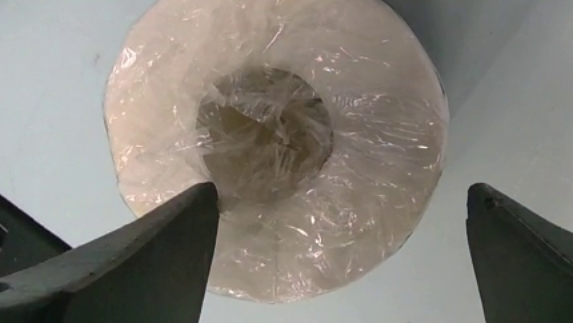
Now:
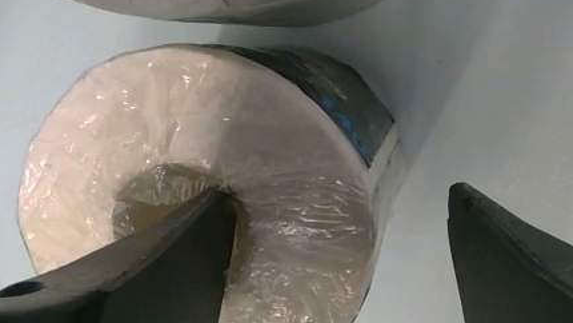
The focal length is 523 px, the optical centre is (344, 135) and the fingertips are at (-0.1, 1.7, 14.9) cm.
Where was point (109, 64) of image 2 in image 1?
out of view
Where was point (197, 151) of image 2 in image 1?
[296, 56]
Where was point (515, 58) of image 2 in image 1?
[559, 39]
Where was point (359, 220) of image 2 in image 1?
[434, 141]
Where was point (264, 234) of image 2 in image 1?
[345, 142]
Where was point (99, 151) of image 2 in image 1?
[198, 43]
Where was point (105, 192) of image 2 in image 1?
[198, 83]
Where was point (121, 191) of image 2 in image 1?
[214, 83]
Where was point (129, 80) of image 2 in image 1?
out of view
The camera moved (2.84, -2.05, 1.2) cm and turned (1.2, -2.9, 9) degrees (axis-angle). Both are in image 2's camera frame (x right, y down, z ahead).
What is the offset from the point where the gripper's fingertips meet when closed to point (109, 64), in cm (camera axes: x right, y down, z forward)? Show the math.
Same point in image 1: out of view, so can't triangulate
Depth by eye ≈ 13.5 cm
Right of the camera = (x - centre x) * depth / focal length = (109 - 344) * 13.5 / 523 = -6.1 cm
Down from the camera = (y - centre y) * depth / focal length = (64 - 135) * 13.5 / 523 = -1.8 cm
From the fingertips = (right, down, depth) - fingertips = (-6.1, -1.8, 13.5) - (-0.1, 1.7, 14.9) = (-6.0, -3.5, -1.4) cm
Between the fingers? no
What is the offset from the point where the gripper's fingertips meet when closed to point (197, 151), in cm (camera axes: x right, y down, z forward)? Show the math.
Same point in image 1: (296, 56)
Lens distortion: small
Corrected for the turn = (296, 56) rotated by (-1.2, 2.9, -9) degrees = (312, 74)
Shift in x = 312 - 197 = 115 px
Pixels from centre = 312 - 344 = -32 px
Depth = (focal length * move right - pixels from centre * move ahead) / shift = (523 * 2.84 - (-32) * 1.2) / 115 = (1485.32 - (-38.4)) / 115 = 1523.72 / 115 = 13.2 cm
Right of the camera = (x - centre x) * depth / focal length = (197 - 344) * 13.2 / 523 = -3.7 cm
Down from the camera = (y - centre y) * depth / focal length = (151 - 135) * 13.2 / 523 = 0.4 cm
From the fingertips = (right, down, depth) - fingertips = (-3.7, 0.4, 13.2) - (-0.1, 1.7, 14.9) = (-3.6, -1.3, -1.7) cm
Between the fingers? no
